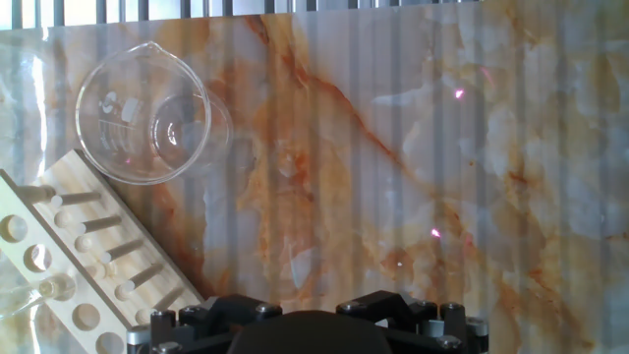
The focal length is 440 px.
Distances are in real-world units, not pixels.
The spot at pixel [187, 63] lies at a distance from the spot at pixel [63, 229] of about 192 mm.
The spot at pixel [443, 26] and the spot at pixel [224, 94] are 222 mm apart.
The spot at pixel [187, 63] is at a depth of 426 mm.
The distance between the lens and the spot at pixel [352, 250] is 430 mm.
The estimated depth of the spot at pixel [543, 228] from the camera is 435 mm.
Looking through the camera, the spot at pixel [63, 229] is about 411 mm away.
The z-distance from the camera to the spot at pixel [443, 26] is 432 mm.
